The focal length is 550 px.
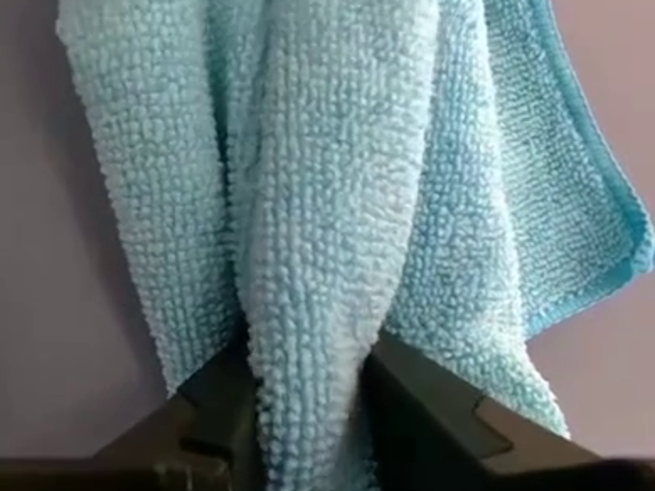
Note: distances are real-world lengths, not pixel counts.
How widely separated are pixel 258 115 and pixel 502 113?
0.260 ft

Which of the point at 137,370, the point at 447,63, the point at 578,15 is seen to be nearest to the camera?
the point at 137,370

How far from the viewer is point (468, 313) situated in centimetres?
11.6

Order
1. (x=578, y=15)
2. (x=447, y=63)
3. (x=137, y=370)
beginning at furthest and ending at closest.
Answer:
1. (x=578, y=15)
2. (x=447, y=63)
3. (x=137, y=370)

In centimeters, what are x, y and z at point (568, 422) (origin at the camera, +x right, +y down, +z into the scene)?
(6.0, 4.5, 14.4)

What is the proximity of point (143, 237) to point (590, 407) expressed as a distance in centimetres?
12.2

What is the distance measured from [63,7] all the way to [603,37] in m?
0.162

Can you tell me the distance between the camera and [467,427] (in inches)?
2.66

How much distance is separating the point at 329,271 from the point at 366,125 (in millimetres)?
26

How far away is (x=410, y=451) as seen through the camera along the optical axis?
0.078 m

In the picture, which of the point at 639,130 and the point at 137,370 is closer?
the point at 137,370

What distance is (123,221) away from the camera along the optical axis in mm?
95

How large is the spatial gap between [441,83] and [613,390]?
0.096 m

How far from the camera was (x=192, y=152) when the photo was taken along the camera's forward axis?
9.8cm

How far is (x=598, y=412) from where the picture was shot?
0.493ft

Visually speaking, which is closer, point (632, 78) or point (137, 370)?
point (137, 370)

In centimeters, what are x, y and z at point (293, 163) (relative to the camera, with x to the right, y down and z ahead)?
(-0.6, -1.4, 9.2)

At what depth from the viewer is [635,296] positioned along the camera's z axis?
0.167 metres

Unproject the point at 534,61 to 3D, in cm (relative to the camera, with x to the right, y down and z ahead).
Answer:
(5.6, -5.0, 15.7)

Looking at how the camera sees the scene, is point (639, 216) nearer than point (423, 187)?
No

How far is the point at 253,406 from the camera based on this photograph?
0.240 ft

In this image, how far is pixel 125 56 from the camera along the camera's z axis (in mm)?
95

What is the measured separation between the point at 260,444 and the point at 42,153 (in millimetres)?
59
